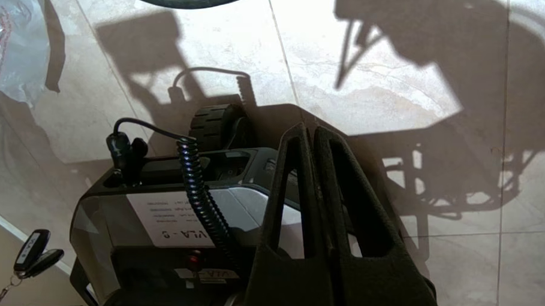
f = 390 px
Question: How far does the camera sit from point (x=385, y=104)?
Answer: 0.597 m

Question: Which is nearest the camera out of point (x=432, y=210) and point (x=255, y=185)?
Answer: Point (x=255, y=185)

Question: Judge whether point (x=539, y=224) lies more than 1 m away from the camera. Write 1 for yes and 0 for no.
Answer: 0

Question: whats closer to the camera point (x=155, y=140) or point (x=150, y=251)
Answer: Point (x=150, y=251)

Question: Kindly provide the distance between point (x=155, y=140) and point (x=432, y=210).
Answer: 0.529 m

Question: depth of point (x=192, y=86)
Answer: 0.657 m

